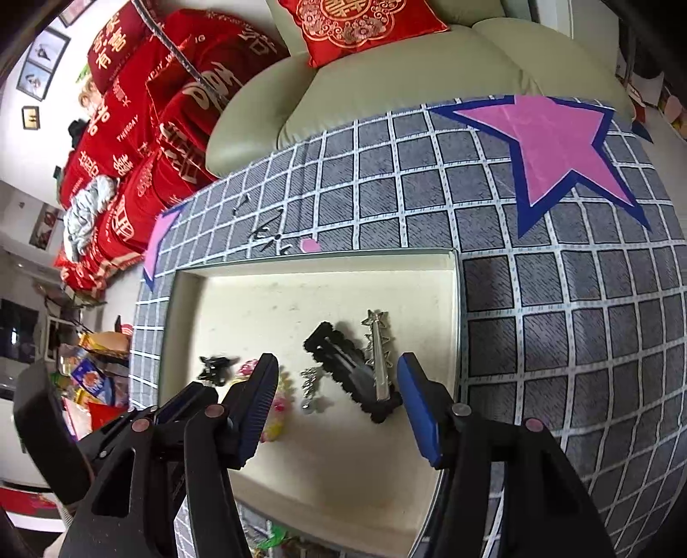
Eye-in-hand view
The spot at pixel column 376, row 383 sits 7 in from the camera.
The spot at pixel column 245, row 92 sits 21 in from the camera.
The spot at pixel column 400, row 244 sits 8 in from the camera.
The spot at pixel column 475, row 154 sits 7 in from the camera.
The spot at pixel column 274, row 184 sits 11 in from the camera.
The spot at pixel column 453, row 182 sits 7 in from the camera.
